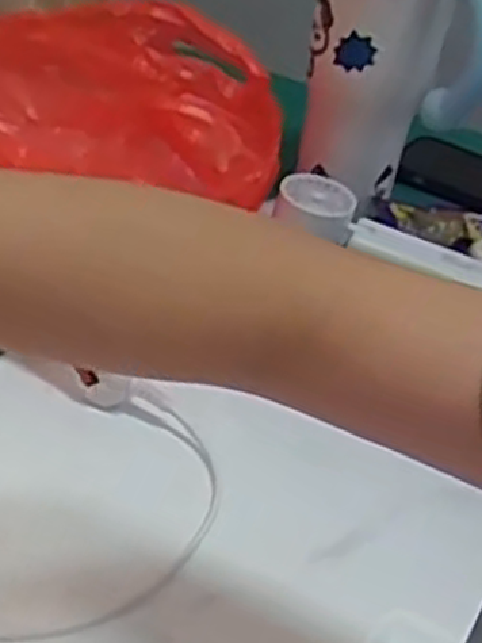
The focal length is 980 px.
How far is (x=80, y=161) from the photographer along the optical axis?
0.70m

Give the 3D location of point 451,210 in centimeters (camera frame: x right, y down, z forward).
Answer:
(16.5, -8.6, 81.1)

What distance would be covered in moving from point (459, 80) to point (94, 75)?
25.1 cm

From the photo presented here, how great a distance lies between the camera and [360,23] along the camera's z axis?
0.69m

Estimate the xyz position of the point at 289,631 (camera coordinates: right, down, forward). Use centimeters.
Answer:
(2.2, 14.2, 44.0)

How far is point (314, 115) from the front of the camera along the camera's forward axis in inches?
29.52

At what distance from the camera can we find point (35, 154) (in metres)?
0.70

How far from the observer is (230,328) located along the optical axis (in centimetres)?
29.2

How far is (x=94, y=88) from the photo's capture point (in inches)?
28.13

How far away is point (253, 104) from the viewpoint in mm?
699

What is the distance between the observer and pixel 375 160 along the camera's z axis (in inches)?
30.39

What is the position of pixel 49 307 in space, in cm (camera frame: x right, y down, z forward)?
(-5.4, -0.4, 27.0)

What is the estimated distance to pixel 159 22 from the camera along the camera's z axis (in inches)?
27.77

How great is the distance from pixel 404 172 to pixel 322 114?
4.99 inches

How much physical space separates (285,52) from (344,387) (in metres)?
1.32
